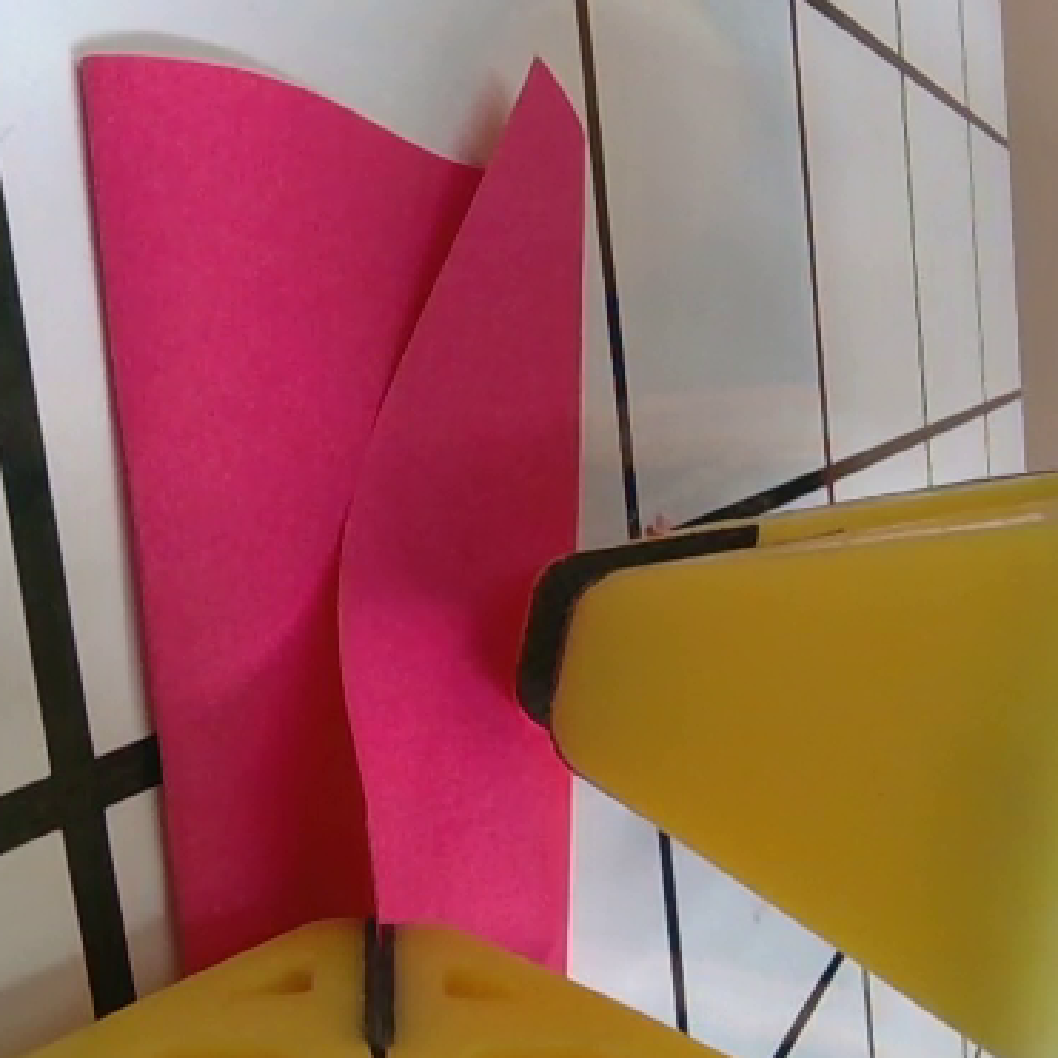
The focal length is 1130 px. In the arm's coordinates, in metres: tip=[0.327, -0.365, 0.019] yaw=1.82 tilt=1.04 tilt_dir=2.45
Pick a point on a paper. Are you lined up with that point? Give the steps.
Paper: pixel (275, 238)
Spot straight below the gripper: (379, 982)
Offset right in the image ≈ -0.006 m
Offset up in the image ≈ 0.063 m
Image right, in the arm's axes = (cos(yaw), sin(yaw)) = (cos(1.82), sin(1.82)) = (-0.247, 0.969)
Image up, in the arm's axes = (-sin(yaw), cos(yaw)) = (-0.969, -0.247)
Move = offset right × image right + offset up × image up = -0.006 × (-0.247, 0.969) + 0.063 × (-0.969, -0.247) = (-0.060, -0.021) m
Goal = tip + move = (0.327, -0.365) + (-0.060, -0.021) = (0.267, -0.386) m
Length of the move = √((-0.060)² + (-0.021)²) = 0.064 m
Lined up (within 0.02 m)? 0.064 ≥ 0.02, so no
